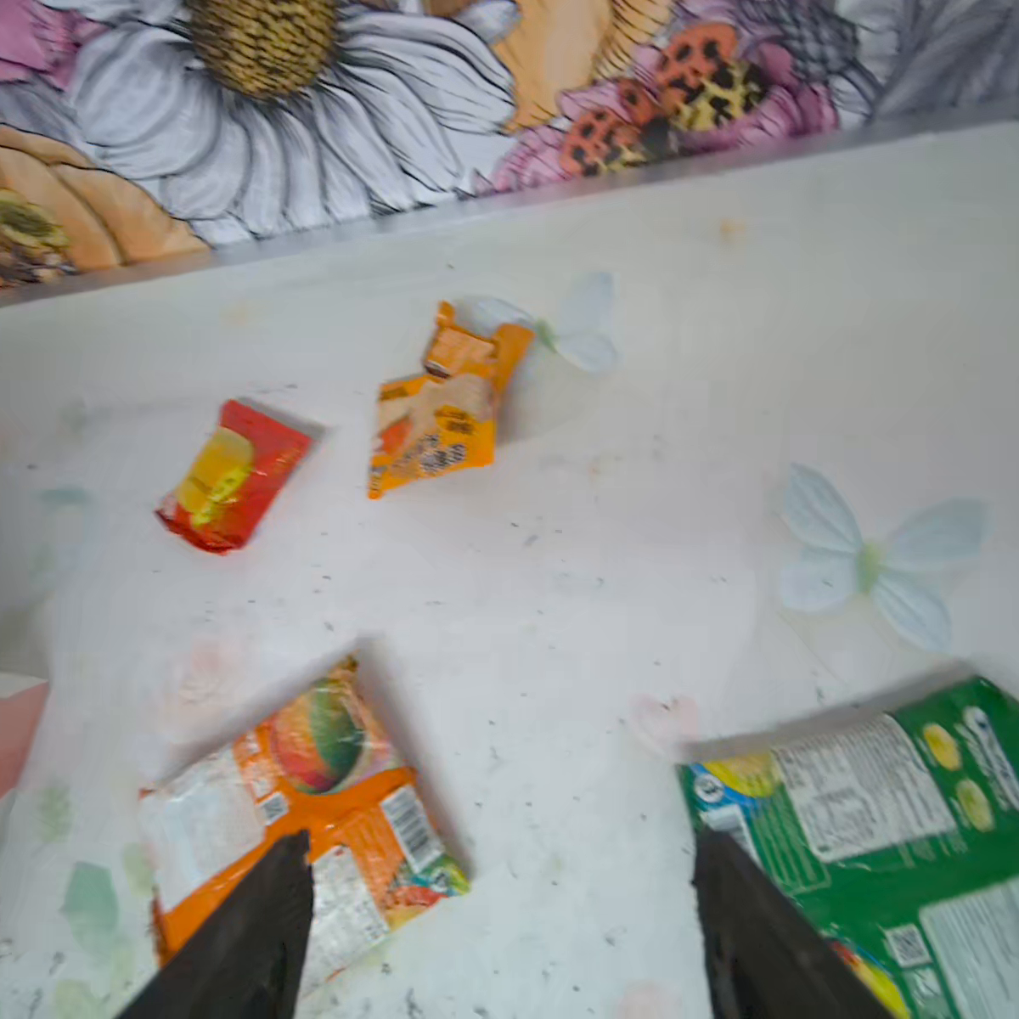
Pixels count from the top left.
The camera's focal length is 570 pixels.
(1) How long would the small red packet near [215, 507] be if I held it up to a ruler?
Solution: 9.5 centimeters.
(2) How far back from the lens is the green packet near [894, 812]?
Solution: 24.9 centimeters.
